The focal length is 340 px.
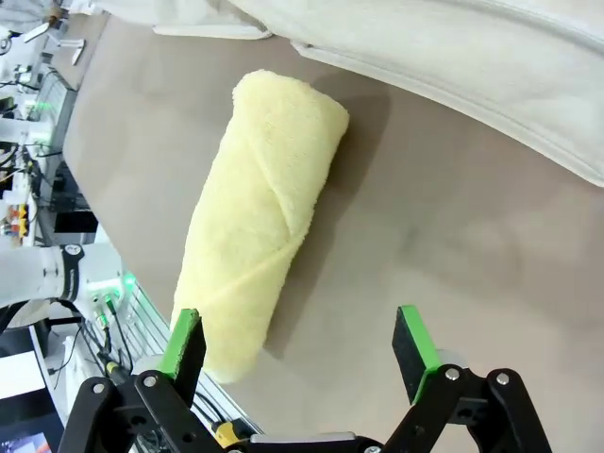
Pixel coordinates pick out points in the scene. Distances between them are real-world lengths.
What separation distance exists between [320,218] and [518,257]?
142 millimetres

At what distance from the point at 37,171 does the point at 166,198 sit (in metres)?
1.605

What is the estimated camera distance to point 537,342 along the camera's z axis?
16.7 centimetres

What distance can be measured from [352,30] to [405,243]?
0.135m

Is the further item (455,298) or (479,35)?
(455,298)

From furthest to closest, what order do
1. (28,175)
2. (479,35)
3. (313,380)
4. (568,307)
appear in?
(28,175), (313,380), (568,307), (479,35)

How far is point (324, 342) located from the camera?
0.823ft

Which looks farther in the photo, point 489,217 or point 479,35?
point 489,217

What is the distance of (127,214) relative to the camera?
1.401 ft

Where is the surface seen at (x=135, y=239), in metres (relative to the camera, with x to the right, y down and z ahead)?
(-0.219, 0.008, 0.412)

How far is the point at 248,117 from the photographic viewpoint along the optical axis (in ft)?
0.660

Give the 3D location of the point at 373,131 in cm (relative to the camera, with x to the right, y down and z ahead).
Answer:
(4.9, -7.2, 23.2)

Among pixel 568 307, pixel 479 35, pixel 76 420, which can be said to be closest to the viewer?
pixel 76 420

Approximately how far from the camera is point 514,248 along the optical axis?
17.9 cm

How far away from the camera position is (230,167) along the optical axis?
0.211 metres

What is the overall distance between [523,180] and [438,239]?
66mm

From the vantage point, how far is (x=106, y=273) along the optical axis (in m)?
0.656

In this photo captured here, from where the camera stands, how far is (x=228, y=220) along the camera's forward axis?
0.217m

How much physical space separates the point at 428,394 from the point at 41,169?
1.883 metres

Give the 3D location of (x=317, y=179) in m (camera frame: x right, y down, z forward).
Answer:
(0.009, -0.034, 0.220)

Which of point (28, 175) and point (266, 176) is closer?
point (266, 176)

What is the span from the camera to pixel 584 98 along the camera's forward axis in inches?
3.44

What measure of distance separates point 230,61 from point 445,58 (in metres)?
0.262
